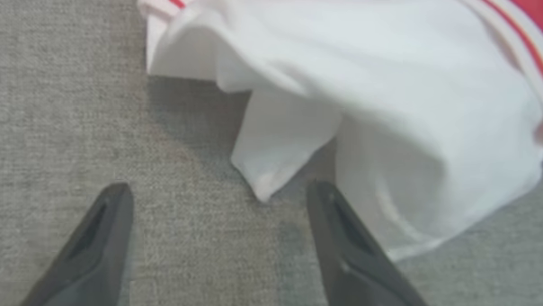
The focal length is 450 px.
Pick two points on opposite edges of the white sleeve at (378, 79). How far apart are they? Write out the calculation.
Real span ≈ 6.8 cm
Edge pixels: (254, 189), (464, 4)
Apparent span = sqrt((464 - 254)^2 + (189 - 4)^2) = 280 px
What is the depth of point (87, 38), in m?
0.126
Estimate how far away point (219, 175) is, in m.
0.120
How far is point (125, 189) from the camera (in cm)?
9.8
